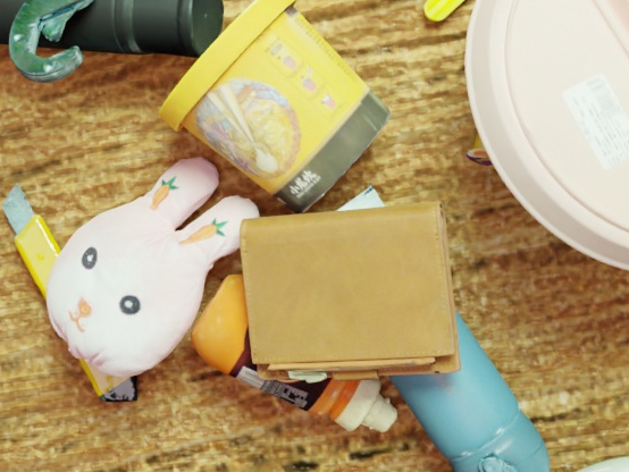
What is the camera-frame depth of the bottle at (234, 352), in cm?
70.9
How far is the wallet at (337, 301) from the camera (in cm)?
65.1
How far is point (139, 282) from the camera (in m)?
0.69
